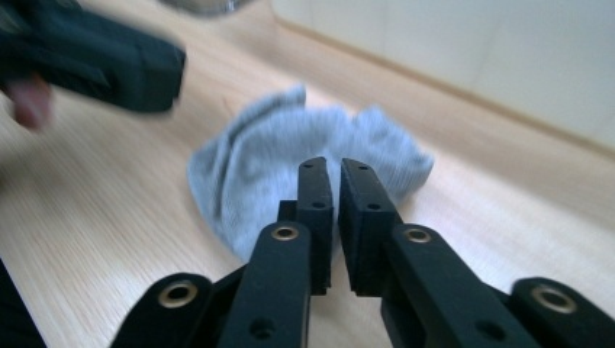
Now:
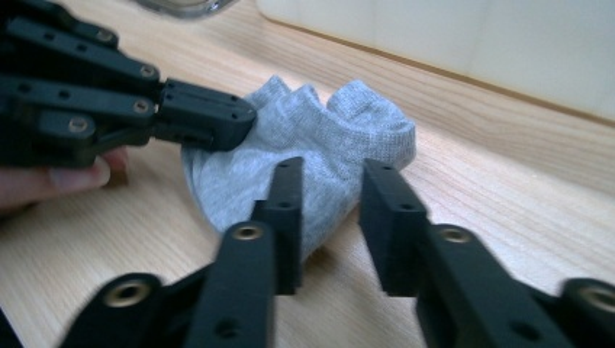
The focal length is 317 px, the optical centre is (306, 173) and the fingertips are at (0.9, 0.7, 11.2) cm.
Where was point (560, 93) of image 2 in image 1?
[559, 120]
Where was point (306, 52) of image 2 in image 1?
[316, 61]
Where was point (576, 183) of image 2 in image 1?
[568, 206]
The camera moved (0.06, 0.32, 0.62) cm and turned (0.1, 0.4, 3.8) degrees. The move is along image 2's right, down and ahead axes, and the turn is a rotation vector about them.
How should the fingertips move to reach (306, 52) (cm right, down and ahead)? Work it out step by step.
In image 1: (316, 61)
Lens distortion: small
Without the rotation = (316, 61) rotated by (-0.1, -0.4, -3.8) degrees = (306, 61)
Parallax in y = 61 - 52 = 9 px, too small to triangulate
Depth by eye ~ 21.0 cm
Right of the camera = (x - centre x) * depth / focal length = (306 - 306) * 21.0 / 317 = 0.0 cm
Down from the camera = (y - centre y) * depth / focal length = (52 - 173) * 21.0 / 317 = -8.0 cm
Offset = (right, down, depth) - fingertips = (0.0, -8.0, 21.0) - (0.9, 0.7, 11.2) = (-0.9, -8.7, 9.8) cm
Between the fingers? no
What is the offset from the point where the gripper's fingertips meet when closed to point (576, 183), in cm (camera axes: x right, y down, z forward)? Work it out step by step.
In image 1: (568, 206)
Lens distortion: small
Without the rotation = (568, 206) rotated by (-0.1, -0.4, -3.8) degrees = (566, 189)
Parallax in x = 566 - 576 = -10 px
Pixels from centre = 566 - 306 = 260 px
Depth = (focal length * move right - pixels from centre * move ahead) / parallax = (317 * 0.06 - 260 * 0.62) / (-10) = (19.02 - 161.2) / (-10) = -142.18 / (-10) = 14.2 cm
Right of the camera = (x - centre x) * depth / focal length = (576 - 306) * 14.2 / 317 = 12.1 cm
Down from the camera = (y - centre y) * depth / focal length = (183 - 173) * 14.2 / 317 = 0.4 cm
Offset = (right, down, depth) - fingertips = (12.1, 0.4, 14.2) - (0.9, 0.7, 11.2) = (11.2, -0.3, 3.0) cm
Between the fingers? no
